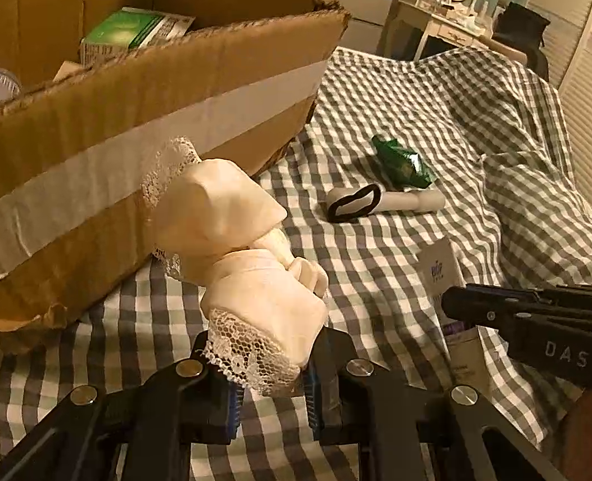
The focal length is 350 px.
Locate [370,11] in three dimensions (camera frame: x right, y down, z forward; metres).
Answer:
(0.432, -1.231, 1.558)

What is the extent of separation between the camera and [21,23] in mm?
175

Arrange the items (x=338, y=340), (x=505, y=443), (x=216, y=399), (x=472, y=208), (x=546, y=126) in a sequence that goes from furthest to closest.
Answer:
(x=546, y=126), (x=472, y=208), (x=338, y=340), (x=216, y=399), (x=505, y=443)

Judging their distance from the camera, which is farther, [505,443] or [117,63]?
[117,63]

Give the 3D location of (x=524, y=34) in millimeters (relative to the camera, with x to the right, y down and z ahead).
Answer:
(1629, -1376, 1696)

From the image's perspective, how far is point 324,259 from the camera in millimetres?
243

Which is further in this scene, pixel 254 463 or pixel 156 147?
pixel 254 463

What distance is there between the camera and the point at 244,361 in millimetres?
82

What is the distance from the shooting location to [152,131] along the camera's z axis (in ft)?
0.35

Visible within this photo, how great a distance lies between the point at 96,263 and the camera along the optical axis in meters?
0.13

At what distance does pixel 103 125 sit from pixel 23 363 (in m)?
0.14

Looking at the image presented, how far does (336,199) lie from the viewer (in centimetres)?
27.2

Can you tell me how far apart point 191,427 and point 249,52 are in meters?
0.14

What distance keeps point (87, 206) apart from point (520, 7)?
2.82 m

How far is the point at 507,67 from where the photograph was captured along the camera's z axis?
1.458 feet

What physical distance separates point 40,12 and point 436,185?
1.391ft

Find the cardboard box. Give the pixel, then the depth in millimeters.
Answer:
(105, 167), 98 millimeters

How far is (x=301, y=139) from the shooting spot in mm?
320

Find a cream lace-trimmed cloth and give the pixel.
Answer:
[249,249]
